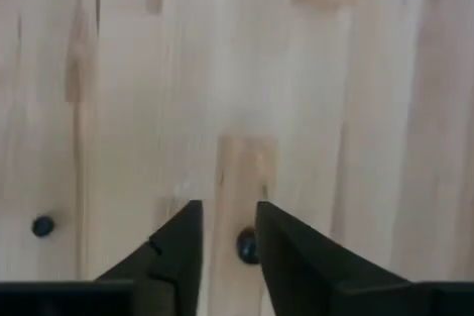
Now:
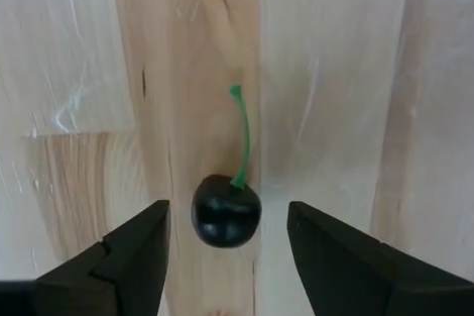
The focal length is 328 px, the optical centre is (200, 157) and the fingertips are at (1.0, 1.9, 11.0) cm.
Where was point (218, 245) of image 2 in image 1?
[248, 262]
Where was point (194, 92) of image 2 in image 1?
[244, 187]
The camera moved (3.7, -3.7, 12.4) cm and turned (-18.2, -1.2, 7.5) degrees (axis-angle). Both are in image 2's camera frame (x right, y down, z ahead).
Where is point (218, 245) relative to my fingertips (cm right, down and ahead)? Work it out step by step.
In image 1: (248, 262)
Lens distortion: small
Corrected for the turn = (248, 262) rotated by (18.2, 1.2, -7.5) degrees = (259, 148)
Disparity in y = 148 - 245 = -97 px
Pixels from centre = 148 - 157 = -9 px
Depth = (focal length * move down - pixels from centre * move ahead) / disparity = (328 * (-3.7) - (-9) * 12.4) / (-97) = (-1213.6 - (-111.6)) / (-97) = -1102 / (-97) = 11.4 cm
Right of the camera = (x - centre x) * depth / focal length = (218 - 200) * 11.4 / 328 = 0.6 cm
Down from the camera = (y - centre y) * depth / focal length = (245 - 157) * 11.4 / 328 = 3.1 cm
Offset = (right, down, depth) - fingertips = (0.6, 3.1, 11.4) - (1.0, 1.9, 11.0) = (-0.4, 1.2, 0.4) cm
Would closing now pinch that exact spot? maybe
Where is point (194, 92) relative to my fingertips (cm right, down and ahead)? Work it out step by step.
In image 1: (244, 187)
Lens distortion: small
Corrected for the turn = (244, 187) rotated by (18.2, 1.2, -7.5) degrees = (249, 75)
Disparity in x = 249 - 194 = 55 px
Pixels from centre = 249 - 200 = 49 px
Depth = (focal length * move right - pixels from centre * move ahead) / disparity = (328 * 3.7 - 49 * 12.4) / 55 = (1213.6 - 607.6) / 55 = 606 / 55 = 11.0 cm
Right of the camera = (x - centre x) * depth / focal length = (194 - 200) * 11.0 / 328 = -0.2 cm
Down from the camera = (y - centre y) * depth / focal length = (92 - 157) * 11.0 / 328 = -2.2 cm
Offset = (right, down, depth) - fingertips = (-0.2, -2.2, 11.0) - (1.0, 1.9, 11.0) = (-1.2, -4.1, 0.0) cm
Would closing now pinch that exact spot? no
